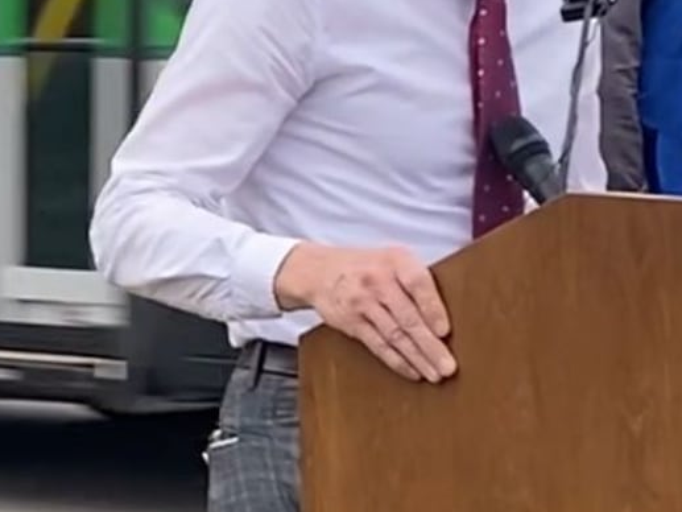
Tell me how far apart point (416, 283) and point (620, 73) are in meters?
2.59

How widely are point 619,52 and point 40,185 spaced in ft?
11.7

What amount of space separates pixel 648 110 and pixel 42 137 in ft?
11.5

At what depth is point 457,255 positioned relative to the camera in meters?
3.20

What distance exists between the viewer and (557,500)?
3.15m

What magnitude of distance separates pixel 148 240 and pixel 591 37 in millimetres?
582

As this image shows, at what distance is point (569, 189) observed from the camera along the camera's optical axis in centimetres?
365

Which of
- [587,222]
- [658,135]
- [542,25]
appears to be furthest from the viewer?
[658,135]

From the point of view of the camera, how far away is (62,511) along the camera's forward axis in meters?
9.35

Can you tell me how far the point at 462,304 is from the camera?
3205mm

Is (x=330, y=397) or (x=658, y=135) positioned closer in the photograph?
(x=330, y=397)

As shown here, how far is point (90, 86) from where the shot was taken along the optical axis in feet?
29.4

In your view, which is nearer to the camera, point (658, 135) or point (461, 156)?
point (461, 156)

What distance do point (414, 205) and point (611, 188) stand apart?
168cm

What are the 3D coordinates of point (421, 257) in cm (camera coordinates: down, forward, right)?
(0, 354, 8)

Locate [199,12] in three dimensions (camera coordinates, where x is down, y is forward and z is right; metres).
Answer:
(-0.26, 3.57, -0.15)

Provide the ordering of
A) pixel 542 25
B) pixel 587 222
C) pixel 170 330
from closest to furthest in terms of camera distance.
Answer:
pixel 587 222 < pixel 542 25 < pixel 170 330

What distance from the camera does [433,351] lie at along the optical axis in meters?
3.20

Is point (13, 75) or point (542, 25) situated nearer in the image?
point (542, 25)

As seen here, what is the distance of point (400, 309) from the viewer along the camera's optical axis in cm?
321

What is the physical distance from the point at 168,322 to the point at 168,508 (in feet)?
2.89

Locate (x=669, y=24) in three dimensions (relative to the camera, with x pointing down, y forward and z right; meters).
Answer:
(-0.40, 5.78, 0.56)

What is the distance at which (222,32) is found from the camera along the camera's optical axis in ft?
11.6
